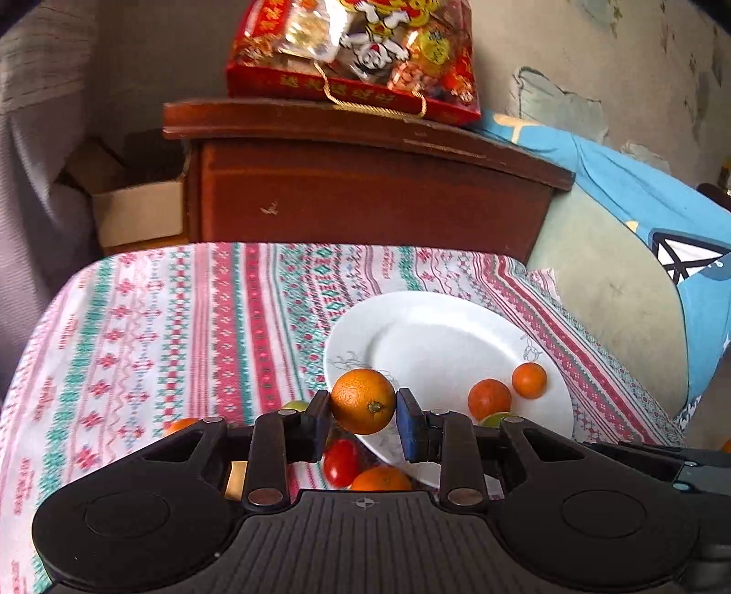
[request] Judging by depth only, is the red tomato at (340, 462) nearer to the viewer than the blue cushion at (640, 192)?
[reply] Yes
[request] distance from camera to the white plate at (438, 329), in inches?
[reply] 12
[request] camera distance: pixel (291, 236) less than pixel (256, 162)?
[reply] No
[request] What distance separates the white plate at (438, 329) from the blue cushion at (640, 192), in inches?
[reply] 13
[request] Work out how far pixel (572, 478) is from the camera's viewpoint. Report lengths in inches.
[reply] 2
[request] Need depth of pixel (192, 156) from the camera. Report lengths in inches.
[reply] 10
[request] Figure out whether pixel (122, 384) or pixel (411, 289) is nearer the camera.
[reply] pixel (122, 384)
